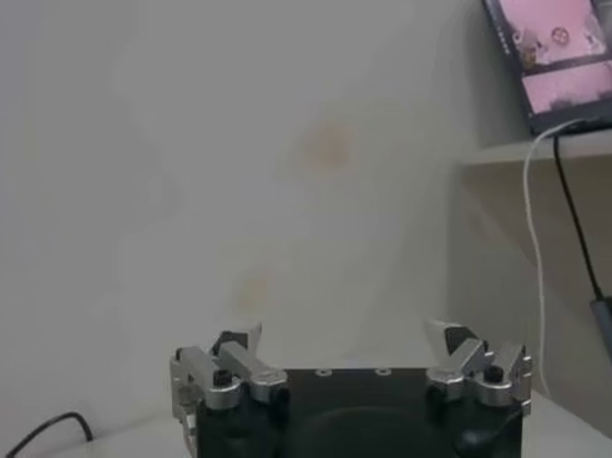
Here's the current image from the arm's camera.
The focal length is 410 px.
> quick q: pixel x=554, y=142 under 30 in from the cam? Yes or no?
yes
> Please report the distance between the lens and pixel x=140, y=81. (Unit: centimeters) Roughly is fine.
48 cm
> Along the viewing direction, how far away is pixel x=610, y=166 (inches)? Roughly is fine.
26 in
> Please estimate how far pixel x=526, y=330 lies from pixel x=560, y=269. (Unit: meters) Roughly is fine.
0.11 m
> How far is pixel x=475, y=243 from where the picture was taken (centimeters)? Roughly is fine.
61 cm
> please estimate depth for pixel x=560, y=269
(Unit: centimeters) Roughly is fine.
65 cm
